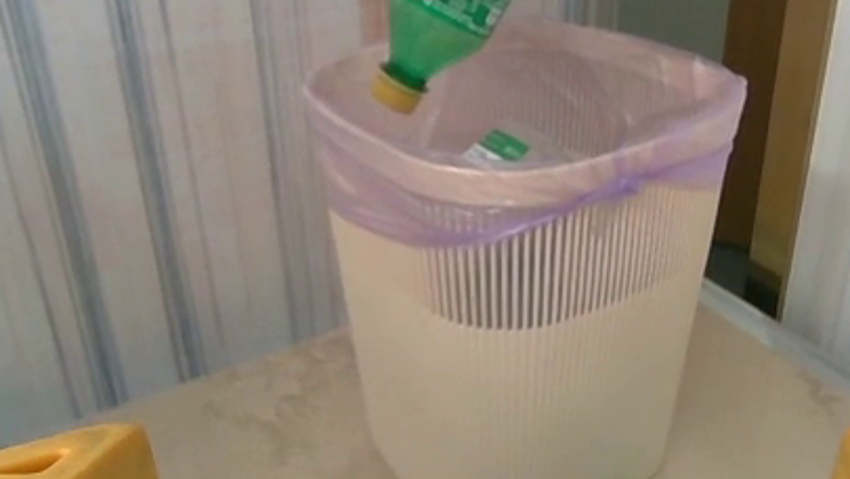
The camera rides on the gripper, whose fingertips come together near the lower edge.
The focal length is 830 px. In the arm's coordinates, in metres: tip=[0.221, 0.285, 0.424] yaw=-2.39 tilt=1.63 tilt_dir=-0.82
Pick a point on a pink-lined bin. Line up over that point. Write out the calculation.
Pink-lined bin: pixel (534, 297)
Going straight down, the gripper lands: below the picture
Gap right in the picture ≈ 0.021 m
Gap up in the picture ≈ 0.323 m
Picture right, in the arm's axes = (cos(yaw), sin(yaw)) = (cos(-2.39), sin(-2.39)) = (-0.731, -0.683)
Picture up, in the arm's axes = (-sin(yaw), cos(yaw)) = (0.683, -0.731)
Move = gap right × picture right + gap up × picture up = 0.021 × (-0.731, -0.683) + 0.323 × (0.683, -0.731) = (0.205, -0.250) m
Target = tip + move = (0.221, 0.285) + (0.205, -0.250) = (0.426, 0.035) m
Length of the move = √(0.205² + (-0.250)²) = 0.323 m
Lined up before moving (within 0.02 m)? 0.323 ≥ 0.02, so no
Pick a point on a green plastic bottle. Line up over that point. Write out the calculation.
Green plastic bottle: pixel (441, 28)
Going straight down, the gripper lands: below the picture
Gap right in the picture ≈ -0.030 m
Gap up in the picture ≈ 0.371 m
Picture right, in the arm's axes = (cos(yaw), sin(yaw)) = (cos(-2.39), sin(-2.39)) = (-0.731, -0.683)
Picture up, in the arm's axes = (-sin(yaw), cos(yaw)) = (0.683, -0.731)
Move = gap right × picture right + gap up × picture up = -0.030 × (-0.731, -0.683) + 0.371 × (0.683, -0.731) = (0.275, -0.251) m
Target = tip + move = (0.221, 0.285) + (0.275, -0.251) = (0.496, 0.034) m
Length of the move = √(0.275² + (-0.251)²) = 0.372 m
Lined up before moving (within 0.02 m)? 0.372 ≥ 0.02, so no
